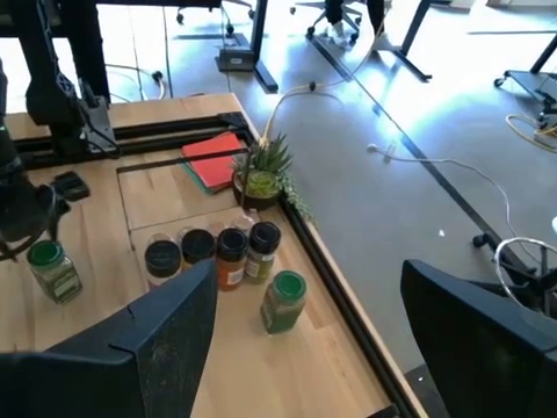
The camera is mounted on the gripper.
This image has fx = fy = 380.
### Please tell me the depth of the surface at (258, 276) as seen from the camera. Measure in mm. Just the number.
577

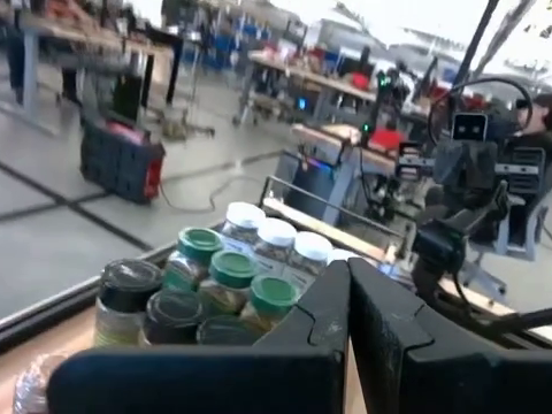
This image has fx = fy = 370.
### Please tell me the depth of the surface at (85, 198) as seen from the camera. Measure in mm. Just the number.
2361

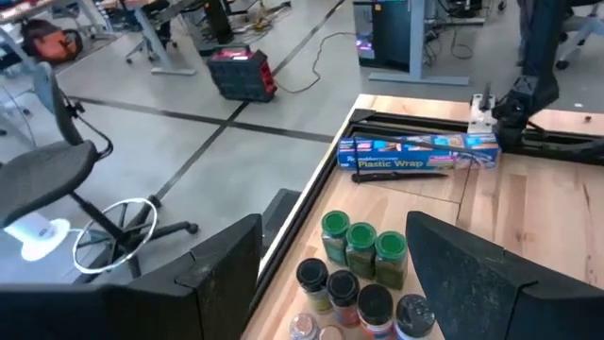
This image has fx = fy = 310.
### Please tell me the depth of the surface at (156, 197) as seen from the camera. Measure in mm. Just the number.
1962

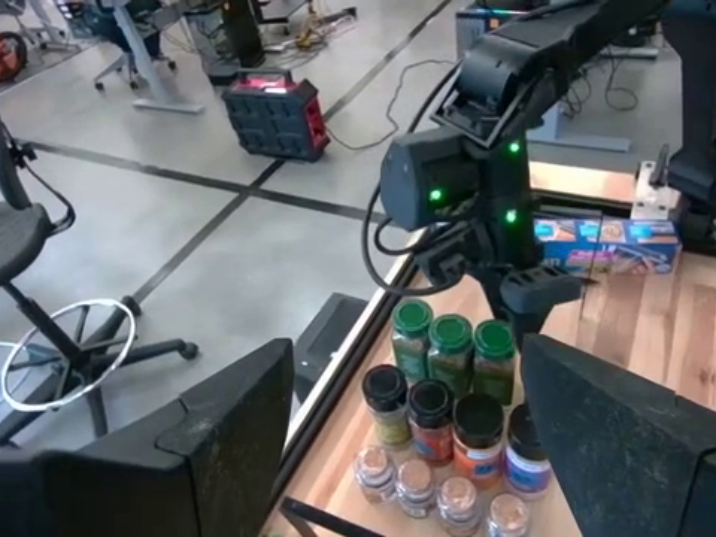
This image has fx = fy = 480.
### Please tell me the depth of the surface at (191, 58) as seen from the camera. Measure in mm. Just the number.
4180

